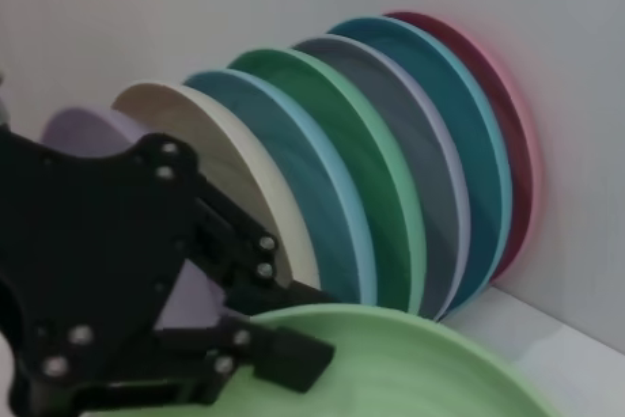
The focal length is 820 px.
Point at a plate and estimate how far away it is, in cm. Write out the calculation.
Pixel: (349, 120)
Edges: (280, 52), (425, 280)
Span in the image = sqrt((425 - 280)^2 + (280 - 52)^2) = 270 px
True span ≈ 14.1 cm
Distance = focal length * true span / span in the image = 820 * 14.1 / 270 = 42.8 cm
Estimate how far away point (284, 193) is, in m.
0.364
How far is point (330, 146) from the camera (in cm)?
39.1
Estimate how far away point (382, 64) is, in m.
0.443
